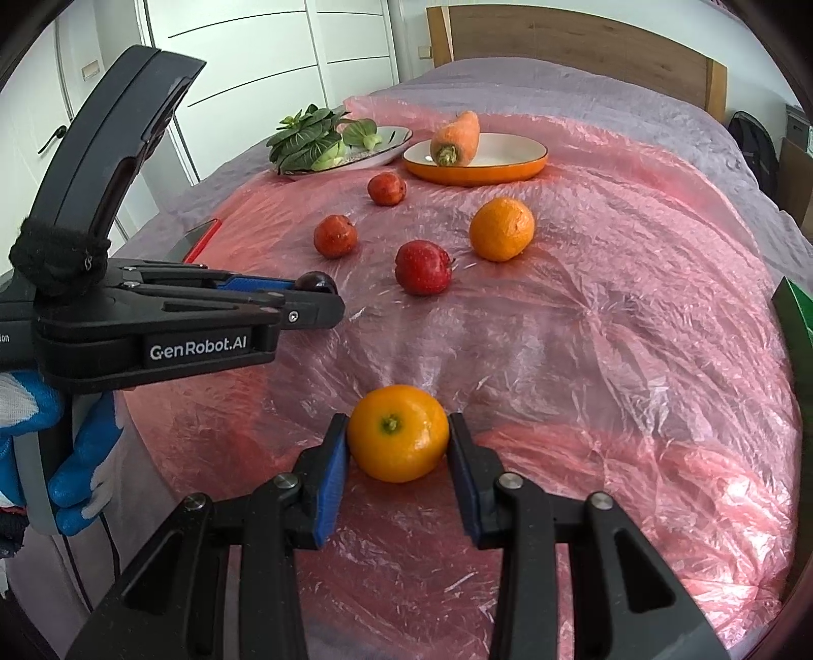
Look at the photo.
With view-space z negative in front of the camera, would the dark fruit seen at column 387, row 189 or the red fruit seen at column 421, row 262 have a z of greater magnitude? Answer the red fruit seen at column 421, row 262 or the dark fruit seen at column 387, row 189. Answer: the dark fruit
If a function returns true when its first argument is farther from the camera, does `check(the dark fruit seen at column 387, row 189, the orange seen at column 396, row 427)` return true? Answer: yes
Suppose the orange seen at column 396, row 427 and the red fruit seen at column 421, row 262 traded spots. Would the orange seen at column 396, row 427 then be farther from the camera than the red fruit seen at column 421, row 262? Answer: yes
